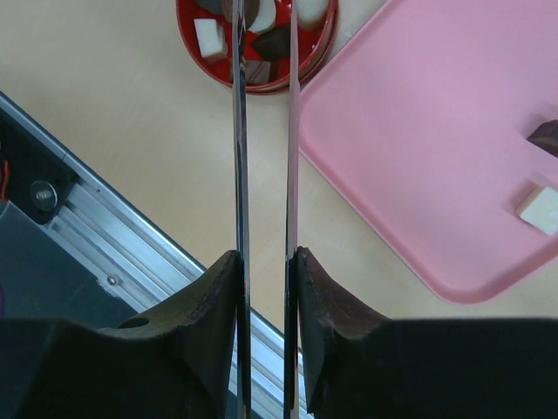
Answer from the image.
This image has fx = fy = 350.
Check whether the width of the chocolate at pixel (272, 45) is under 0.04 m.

Yep

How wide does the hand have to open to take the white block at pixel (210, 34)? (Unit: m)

~0.020 m

